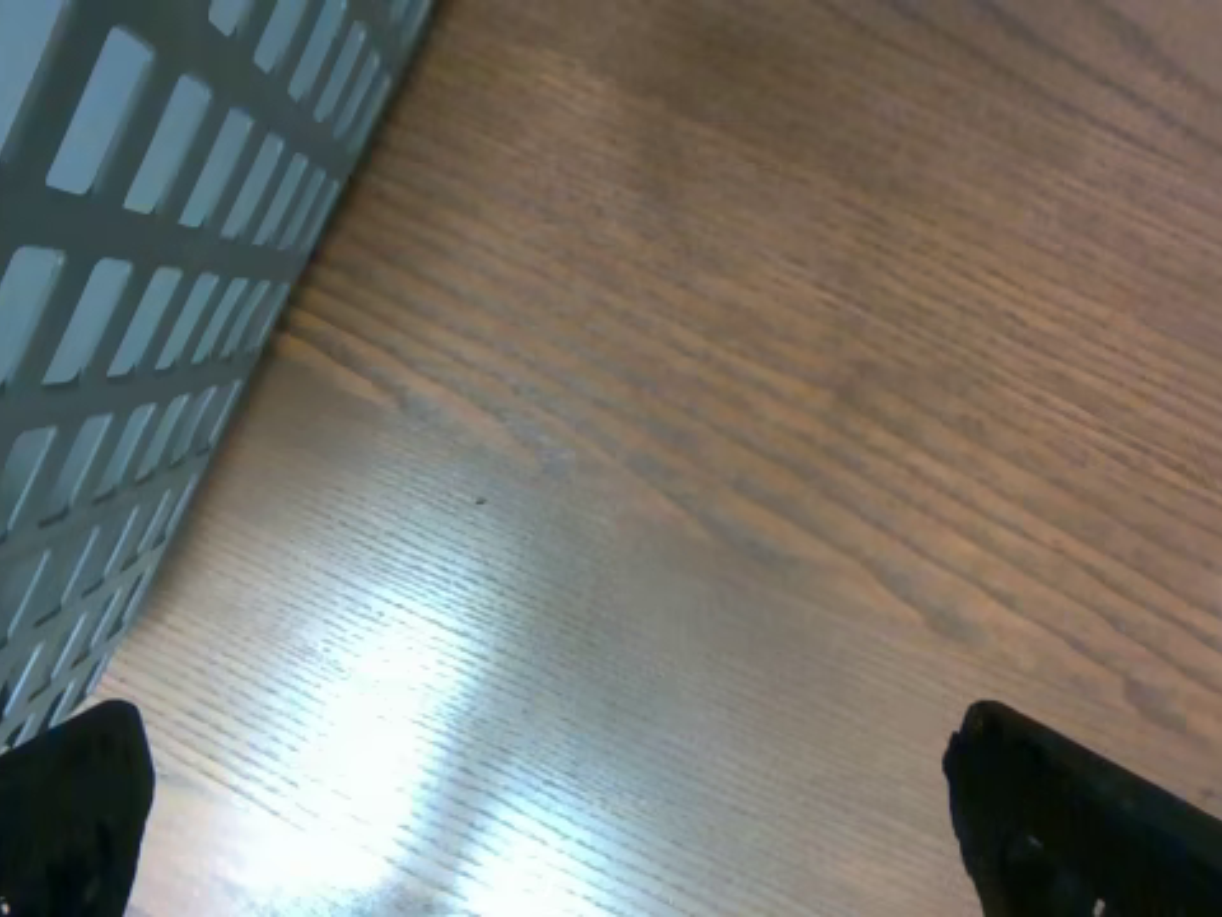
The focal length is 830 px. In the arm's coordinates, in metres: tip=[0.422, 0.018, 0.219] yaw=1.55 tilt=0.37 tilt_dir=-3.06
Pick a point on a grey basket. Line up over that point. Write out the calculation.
Grey basket: pixel (34, 177)
Spot straight below the gripper: (561, 495)
Gap right in the image ≈ -0.078 m
Gap up in the image ≈ 0.072 m
Image right, in the arm's axes = (cos(yaw), sin(yaw)) = (cos(1.55), sin(1.55)) = (0.021, 1.000)
Image up, in the arm's axes = (-sin(yaw), cos(yaw)) = (-1.000, 0.021)
Move = gap right × image right + gap up × image up = -0.078 × (0.021, 1.000) + 0.072 × (-1.000, 0.021) = (-0.074, -0.076) m
Goal = tip + move = (0.422, 0.018) + (-0.074, -0.076) = (0.348, -0.058) m
Length of the move = √((-0.074)² + (-0.076)²) = 0.106 m
Lined up before moving (within 0.02 m)? 0.106 ≥ 0.02, so no
